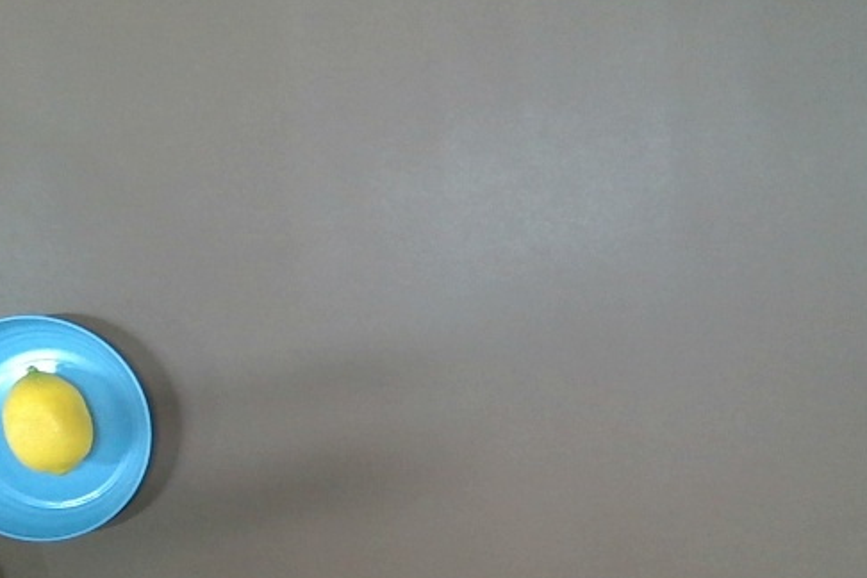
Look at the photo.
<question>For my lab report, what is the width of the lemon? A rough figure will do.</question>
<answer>8 centimetres</answer>
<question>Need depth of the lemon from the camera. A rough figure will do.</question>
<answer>55 centimetres</answer>
